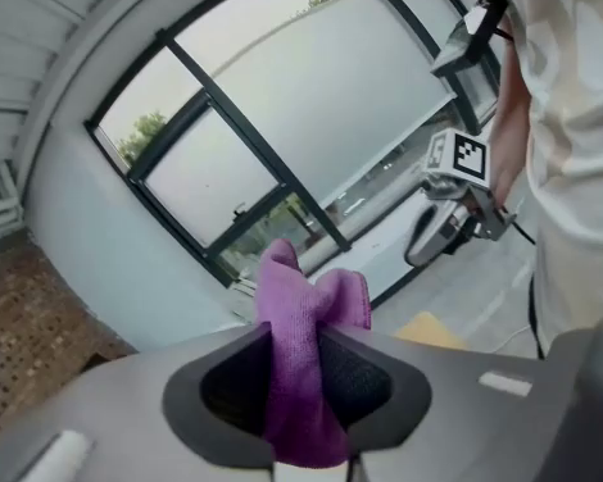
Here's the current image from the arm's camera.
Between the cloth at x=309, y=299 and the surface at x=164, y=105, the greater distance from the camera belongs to the surface at x=164, y=105.
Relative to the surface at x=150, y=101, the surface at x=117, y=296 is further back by 175 mm.
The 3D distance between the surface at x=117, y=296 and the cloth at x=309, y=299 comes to 1823 mm.
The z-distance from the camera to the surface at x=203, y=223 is 1327 mm.
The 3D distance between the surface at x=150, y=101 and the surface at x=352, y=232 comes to 1846 mm.
